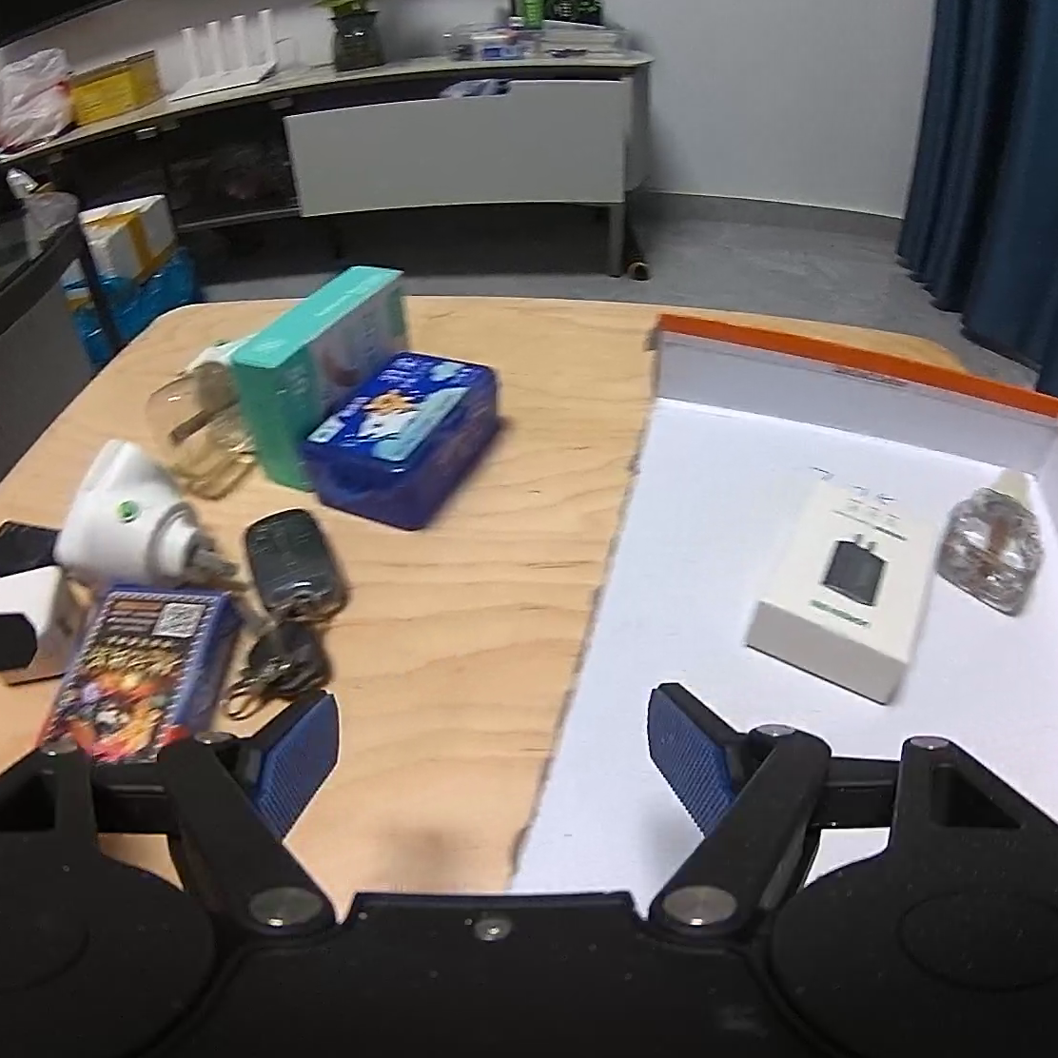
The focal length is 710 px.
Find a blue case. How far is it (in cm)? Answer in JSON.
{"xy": [390, 458], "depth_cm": 28.6}
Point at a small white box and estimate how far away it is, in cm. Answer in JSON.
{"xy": [839, 612], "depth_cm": 22.0}
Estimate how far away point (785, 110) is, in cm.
134.9
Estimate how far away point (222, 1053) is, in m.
0.037
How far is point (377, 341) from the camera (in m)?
0.334
